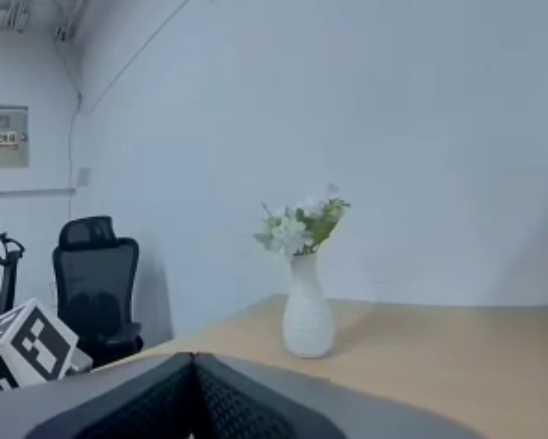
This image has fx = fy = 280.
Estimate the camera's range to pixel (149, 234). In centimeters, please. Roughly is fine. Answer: Estimated at 149 cm.
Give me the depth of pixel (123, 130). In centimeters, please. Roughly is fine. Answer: Around 159 cm.
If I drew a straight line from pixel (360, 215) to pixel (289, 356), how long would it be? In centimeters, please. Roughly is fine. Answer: About 47 cm.
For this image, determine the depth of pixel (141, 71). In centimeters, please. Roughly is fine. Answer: It's 141 cm away.
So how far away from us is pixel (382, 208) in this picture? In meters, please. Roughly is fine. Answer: I'd estimate 0.80 m.
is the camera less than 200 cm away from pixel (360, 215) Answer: yes
